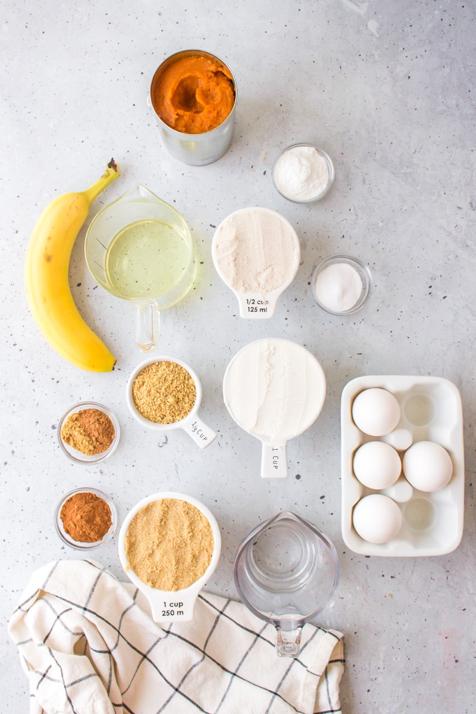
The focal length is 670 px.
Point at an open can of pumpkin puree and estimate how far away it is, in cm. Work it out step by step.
Location: (194, 106)
Edges: (188, 49), (201, 165)
Size in pixels = sqrt((201 - 188)^2 + (165 - 49)^2) = 117 px
Physical size ≈ 9.9 cm
Distance from the camera = focal length * physical size / size in pixels = 670 * 9.9 / 117 = 56.7 cm
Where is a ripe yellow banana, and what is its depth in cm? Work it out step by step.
Location: (56, 278)
Edges: (62, 195), (68, 360)
Size in pixels = sqrt((68 - 62)^2 + (360 - 195)^2) = 165 px
Physical size ≈ 15.4 cm
Distance from the camera = focal length * physical size / size in pixels = 670 * 15.4 / 165 = 62.5 cm
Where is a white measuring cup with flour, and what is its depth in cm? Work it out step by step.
Location: (275, 396)
Edges: (273, 338), (275, 478)
Size in pixels = sqrt((275 - 273)^2 + (478 - 338)^2) = 140 px
Physical size ≈ 12.3 cm
Distance from the camera = focal length * physical size / size in pixels = 670 * 12.3 / 140 = 58.9 cm
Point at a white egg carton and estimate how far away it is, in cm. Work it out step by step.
Location: (415, 504)
Edges: (409, 377), (410, 556)
Size in pixels = sqrt((410 - 409)^2 + (556 - 377)^2) = 179 px
Physical size ≈ 15.6 cm
Distance from the camera = focal length * physical size / size in pixels = 670 * 15.6 / 179 = 58.4 cm
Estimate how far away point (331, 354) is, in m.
0.637
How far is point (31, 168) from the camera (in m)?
0.650
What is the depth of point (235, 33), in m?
0.640
